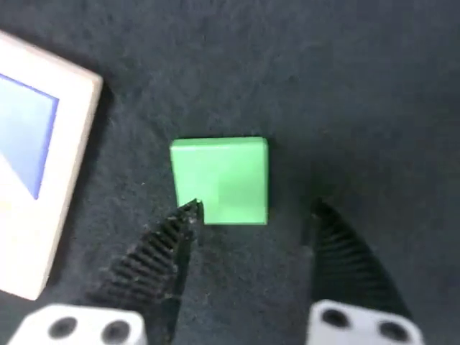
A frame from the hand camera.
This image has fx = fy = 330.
For the green square at pixel (219, 172), the width is 3.7 centimetres.
In the real scene, the dark-blue triangle at pixel (27, 109) and the green square at pixel (219, 172) are separated by 7.4 centimetres, point to point.
The dark-blue triangle at pixel (27, 109) lies at roughly 12.0 centimetres from the camera.
